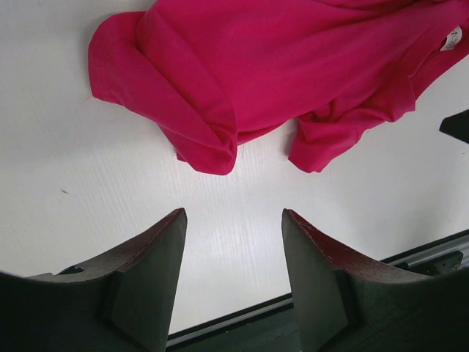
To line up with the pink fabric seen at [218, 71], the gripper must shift left.
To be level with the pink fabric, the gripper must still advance 16.7cm.
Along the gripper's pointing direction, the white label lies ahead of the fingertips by 26.3cm.
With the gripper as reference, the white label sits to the right.
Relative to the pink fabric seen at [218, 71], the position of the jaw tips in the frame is lower.
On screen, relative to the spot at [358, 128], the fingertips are lower.
